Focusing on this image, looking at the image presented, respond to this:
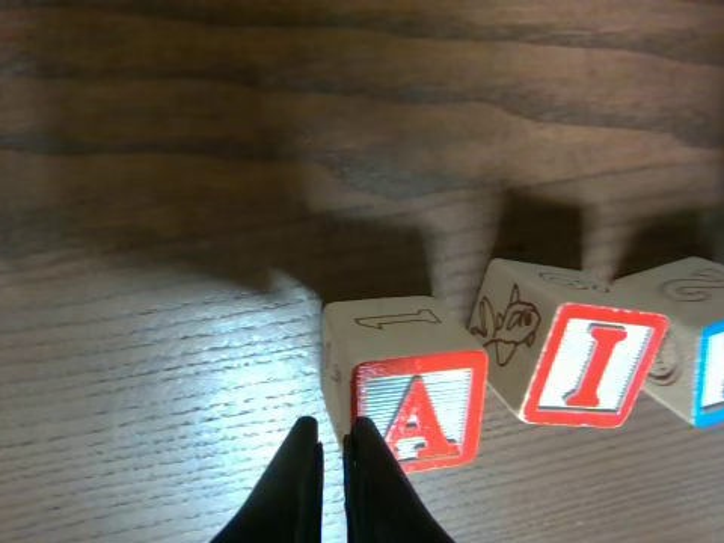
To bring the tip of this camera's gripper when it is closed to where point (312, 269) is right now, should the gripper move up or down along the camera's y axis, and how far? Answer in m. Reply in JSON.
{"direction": "up", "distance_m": 0.034}

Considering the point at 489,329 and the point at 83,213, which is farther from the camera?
the point at 489,329

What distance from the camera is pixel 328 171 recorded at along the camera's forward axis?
0.111 meters

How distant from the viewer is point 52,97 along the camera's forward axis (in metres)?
0.091

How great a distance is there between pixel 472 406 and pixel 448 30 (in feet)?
0.265

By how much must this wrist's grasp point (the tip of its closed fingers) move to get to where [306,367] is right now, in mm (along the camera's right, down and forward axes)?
(-7, -9, 31)

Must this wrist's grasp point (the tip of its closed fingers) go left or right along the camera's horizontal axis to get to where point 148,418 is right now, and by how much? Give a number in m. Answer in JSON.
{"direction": "left", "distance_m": 0.046}

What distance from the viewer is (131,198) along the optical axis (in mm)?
101

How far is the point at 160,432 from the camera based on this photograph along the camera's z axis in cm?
12.1

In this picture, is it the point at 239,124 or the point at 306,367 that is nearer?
the point at 239,124

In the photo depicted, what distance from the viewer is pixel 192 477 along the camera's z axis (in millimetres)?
128

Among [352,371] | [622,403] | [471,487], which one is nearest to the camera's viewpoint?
[352,371]

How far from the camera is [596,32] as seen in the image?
11.7 cm

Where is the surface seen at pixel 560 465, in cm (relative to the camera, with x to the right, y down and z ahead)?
(6.4, 6.3, 16.3)

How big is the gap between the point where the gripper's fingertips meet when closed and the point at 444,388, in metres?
0.027

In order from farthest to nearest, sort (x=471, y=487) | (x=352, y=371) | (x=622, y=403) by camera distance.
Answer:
(x=471, y=487) → (x=622, y=403) → (x=352, y=371)

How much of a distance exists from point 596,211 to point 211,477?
4.92 inches

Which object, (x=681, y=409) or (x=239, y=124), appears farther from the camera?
(x=681, y=409)

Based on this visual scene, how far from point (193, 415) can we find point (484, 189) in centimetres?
9.2

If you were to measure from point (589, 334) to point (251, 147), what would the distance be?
0.271ft

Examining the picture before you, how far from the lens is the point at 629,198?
0.135 metres

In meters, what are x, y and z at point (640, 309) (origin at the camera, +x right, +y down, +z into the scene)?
(0.061, 0.008, 0.111)

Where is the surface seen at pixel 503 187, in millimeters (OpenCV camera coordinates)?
(35, -21, 124)

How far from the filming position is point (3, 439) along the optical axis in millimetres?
111

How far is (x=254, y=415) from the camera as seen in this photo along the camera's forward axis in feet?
0.415

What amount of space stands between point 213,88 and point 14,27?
0.122 feet
